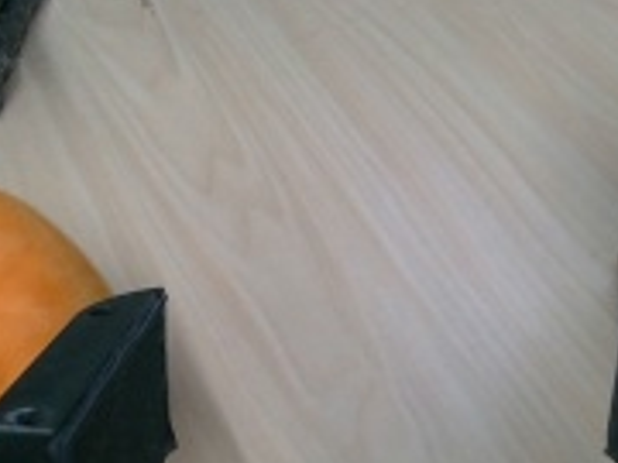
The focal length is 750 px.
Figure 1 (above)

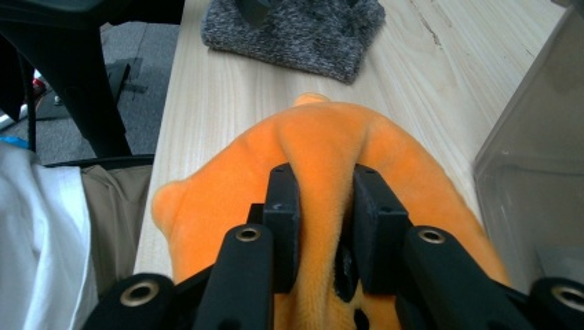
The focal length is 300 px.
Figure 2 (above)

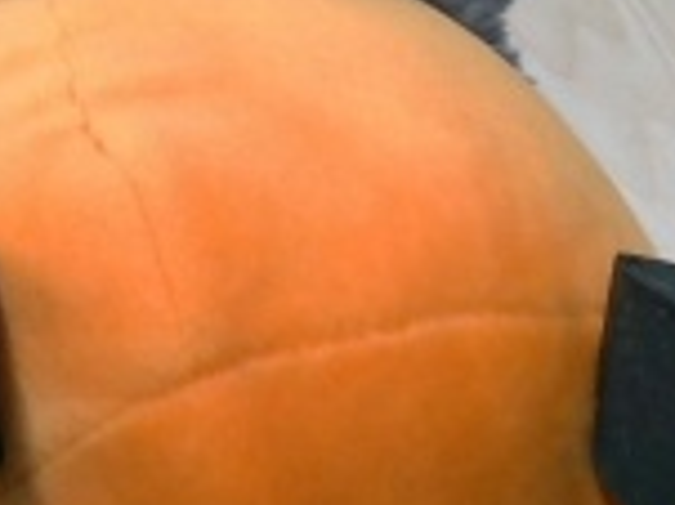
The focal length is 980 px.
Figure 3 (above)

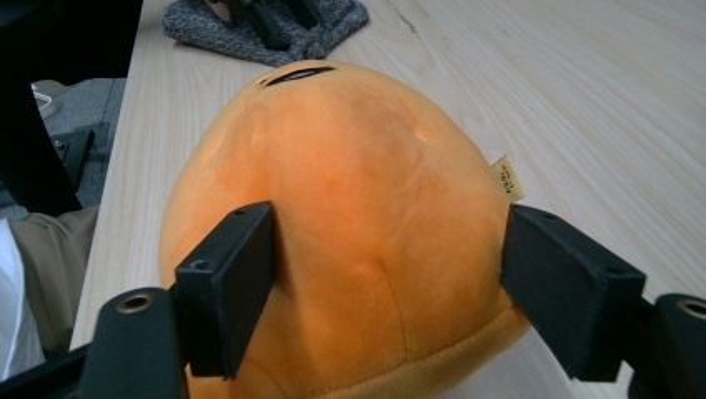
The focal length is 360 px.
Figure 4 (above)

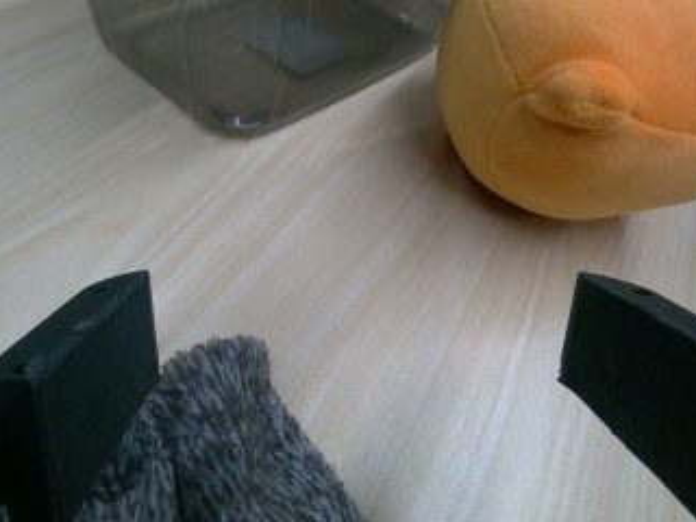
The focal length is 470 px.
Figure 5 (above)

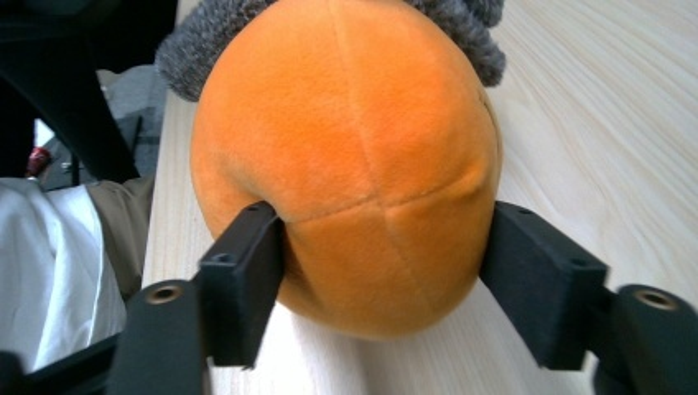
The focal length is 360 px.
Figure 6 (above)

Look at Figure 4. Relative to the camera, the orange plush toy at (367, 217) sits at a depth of 9 centimeters.
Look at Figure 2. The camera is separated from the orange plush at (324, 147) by 11 centimeters.
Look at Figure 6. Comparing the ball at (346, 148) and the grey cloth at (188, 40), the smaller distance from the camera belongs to the ball.
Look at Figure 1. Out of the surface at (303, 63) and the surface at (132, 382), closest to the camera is the surface at (132, 382).
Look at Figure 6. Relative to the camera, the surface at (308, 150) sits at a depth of 8 centimeters.
